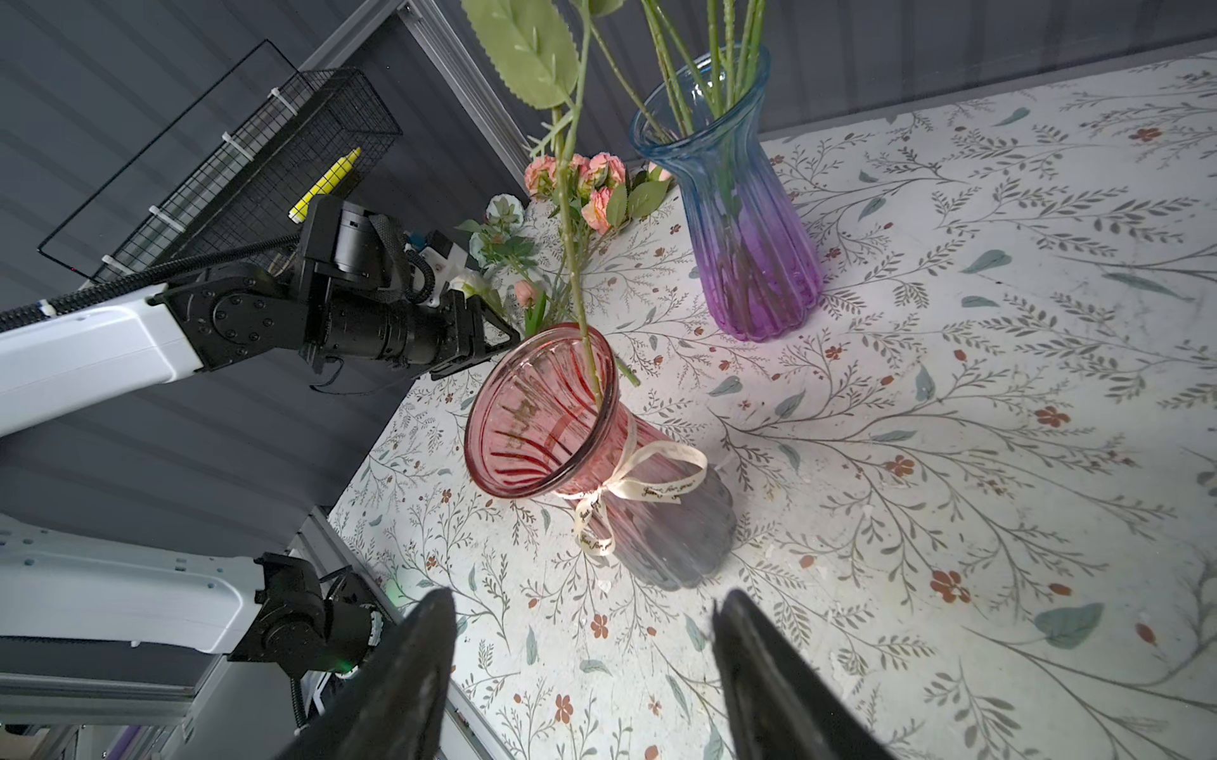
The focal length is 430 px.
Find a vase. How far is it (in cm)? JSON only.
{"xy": [754, 249], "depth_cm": 34.2}
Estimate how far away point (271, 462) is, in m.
0.676
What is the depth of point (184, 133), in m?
0.547
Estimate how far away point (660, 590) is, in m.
0.355
